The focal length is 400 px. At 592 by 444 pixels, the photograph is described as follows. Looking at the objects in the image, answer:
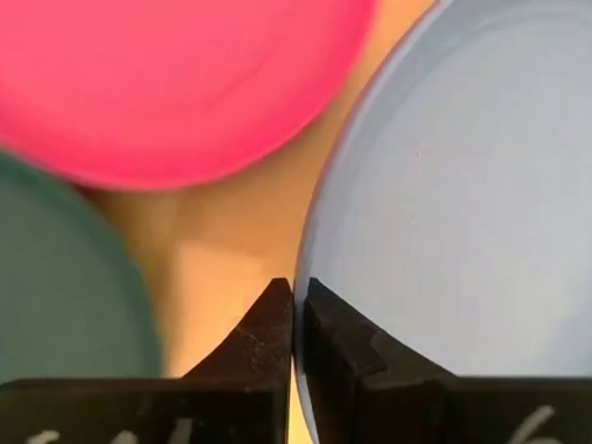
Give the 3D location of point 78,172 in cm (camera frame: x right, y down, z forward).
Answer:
(-9.0, -2.1, 15.7)

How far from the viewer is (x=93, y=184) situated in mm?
159

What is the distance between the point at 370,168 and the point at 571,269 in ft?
0.313

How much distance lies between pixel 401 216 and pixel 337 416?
7.2 centimetres

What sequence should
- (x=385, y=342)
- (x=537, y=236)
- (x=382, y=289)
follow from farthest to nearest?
(x=537, y=236) → (x=382, y=289) → (x=385, y=342)

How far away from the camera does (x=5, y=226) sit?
0.170 metres

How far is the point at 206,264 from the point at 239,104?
7.7 cm

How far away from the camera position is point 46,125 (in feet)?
0.538

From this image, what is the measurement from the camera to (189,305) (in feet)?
0.632

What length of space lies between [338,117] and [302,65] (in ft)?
0.098

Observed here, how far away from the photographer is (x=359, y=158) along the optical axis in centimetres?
11.9

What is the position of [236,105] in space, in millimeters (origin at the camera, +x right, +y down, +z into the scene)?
(-28, -54, 183)

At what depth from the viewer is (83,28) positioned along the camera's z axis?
0.165 m

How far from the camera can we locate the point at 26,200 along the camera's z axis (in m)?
0.169

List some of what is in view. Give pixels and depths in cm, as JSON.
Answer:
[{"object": "magenta plate", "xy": [126, 74], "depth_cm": 17.2}]

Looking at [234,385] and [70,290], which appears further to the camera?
[70,290]

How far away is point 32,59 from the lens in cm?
16.3
